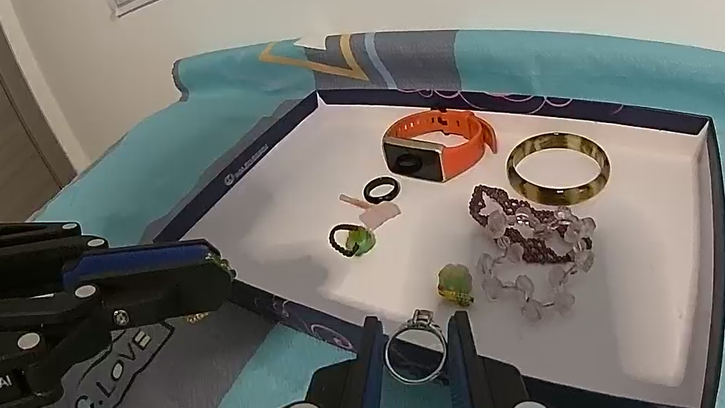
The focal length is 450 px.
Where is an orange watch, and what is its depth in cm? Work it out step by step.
Pixel: (411, 156)
Opposite edges: (384, 152), (495, 138)
Size in the image = sqrt((495 - 384)^2 + (152 - 138)^2) = 112 px
Real size: about 7.2 cm
Distance from the camera = focal length * real size / size in the image = 450 * 7.2 / 112 = 28.9 cm
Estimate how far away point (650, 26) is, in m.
0.280
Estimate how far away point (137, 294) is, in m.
0.122
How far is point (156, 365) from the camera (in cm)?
21.6
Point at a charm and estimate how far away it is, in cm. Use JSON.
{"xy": [455, 282], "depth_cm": 20.6}
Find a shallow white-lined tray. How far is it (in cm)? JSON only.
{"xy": [636, 328], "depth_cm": 17.5}
